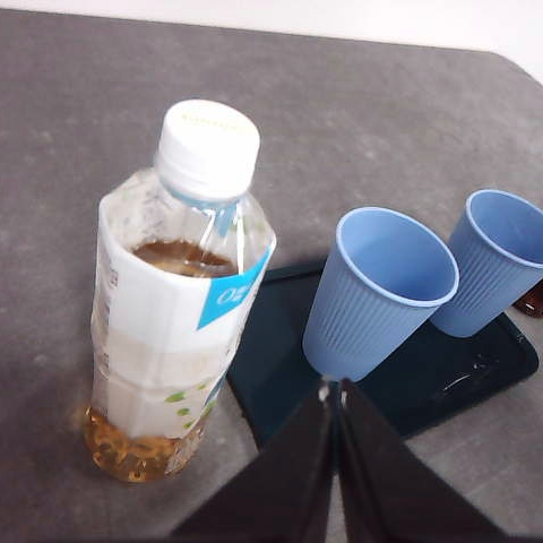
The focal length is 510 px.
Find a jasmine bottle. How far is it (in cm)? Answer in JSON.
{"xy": [173, 293], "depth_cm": 17.4}
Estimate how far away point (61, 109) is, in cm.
47.3
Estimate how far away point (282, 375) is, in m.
0.359
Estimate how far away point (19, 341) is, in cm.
31.5
